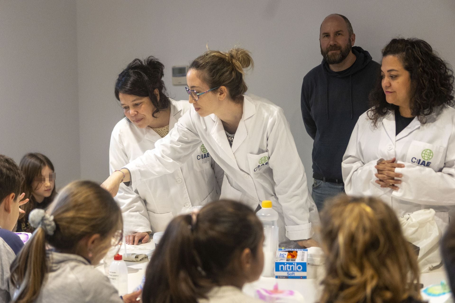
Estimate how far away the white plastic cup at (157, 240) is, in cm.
191.8
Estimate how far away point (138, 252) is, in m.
1.970
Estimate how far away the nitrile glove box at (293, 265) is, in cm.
168.2
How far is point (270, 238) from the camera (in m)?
1.771
